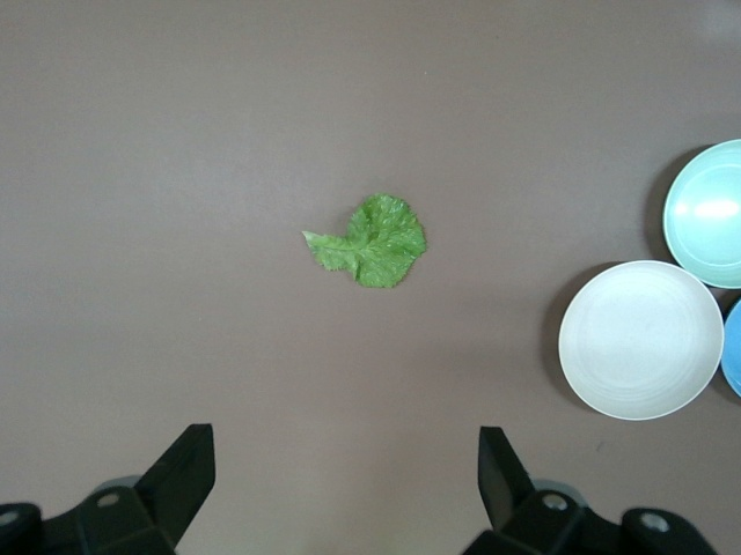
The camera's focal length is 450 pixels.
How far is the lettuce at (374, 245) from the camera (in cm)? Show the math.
Real size ≈ 14.6 cm
Opposite edges: (328, 270), (419, 222)
Apparent size = √((419 − 328)² + (270 − 222)²) = 103 px
Distance = focal length × real size ÷ apparent size = 450 × 14.6 ÷ 103 = 63.8 cm
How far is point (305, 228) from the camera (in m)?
0.639
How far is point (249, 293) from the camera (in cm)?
65.0
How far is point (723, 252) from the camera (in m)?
0.611
